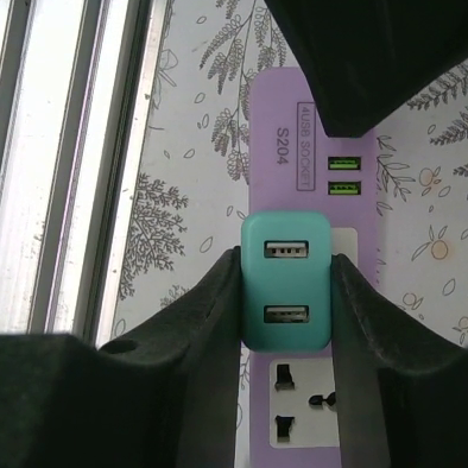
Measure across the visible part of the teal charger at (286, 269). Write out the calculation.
Actual span ≈ 3.9 cm
Endpoints: (286, 212), (286, 352)
Span in the image = 352 − 212 = 140 px
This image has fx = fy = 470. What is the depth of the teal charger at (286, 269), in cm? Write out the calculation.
Distance from the camera = focal length × actual span ÷ span in the image = 470 × 3.9 ÷ 140 = 13.1 cm
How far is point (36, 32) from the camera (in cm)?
20.0
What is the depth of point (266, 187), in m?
0.176
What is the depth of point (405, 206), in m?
0.213
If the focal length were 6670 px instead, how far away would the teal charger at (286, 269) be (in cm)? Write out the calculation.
Distance from the camera = focal length × actual span ÷ span in the image = 6670 × 3.9 ÷ 140 = 185.8 cm
